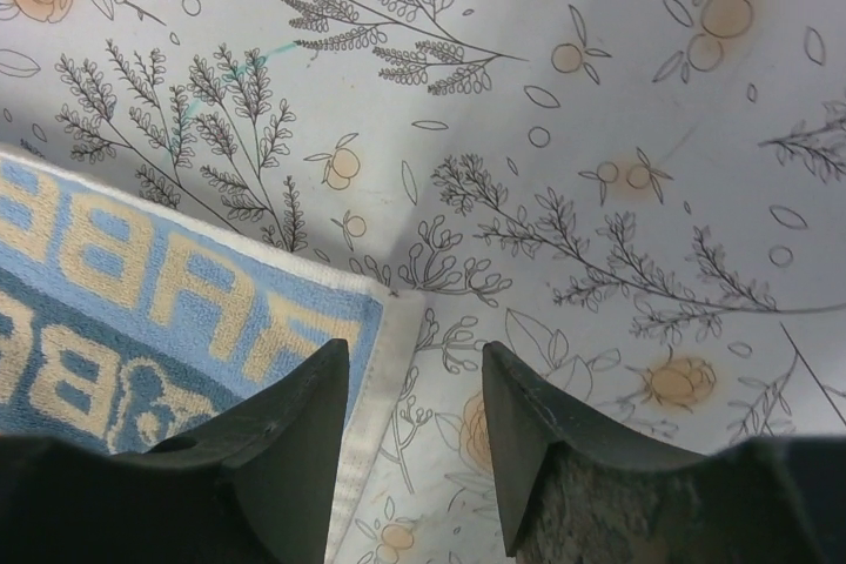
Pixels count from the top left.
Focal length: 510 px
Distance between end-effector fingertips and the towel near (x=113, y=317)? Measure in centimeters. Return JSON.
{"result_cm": 12.3}
